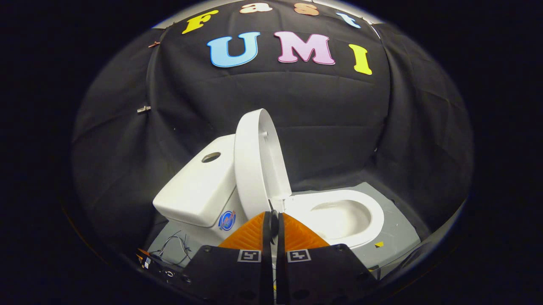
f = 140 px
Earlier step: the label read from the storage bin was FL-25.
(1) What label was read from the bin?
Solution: The label read from the storage bin was FL-25.
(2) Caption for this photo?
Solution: A gripper with orange fingers faces a white toilet in front of a black curtain with colourful letters.
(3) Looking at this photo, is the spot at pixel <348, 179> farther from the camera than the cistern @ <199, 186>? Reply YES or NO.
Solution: YES
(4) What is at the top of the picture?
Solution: Colourful letters spelling "Fast UMI" on a black cloth.
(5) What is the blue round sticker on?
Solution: The white toilet tank
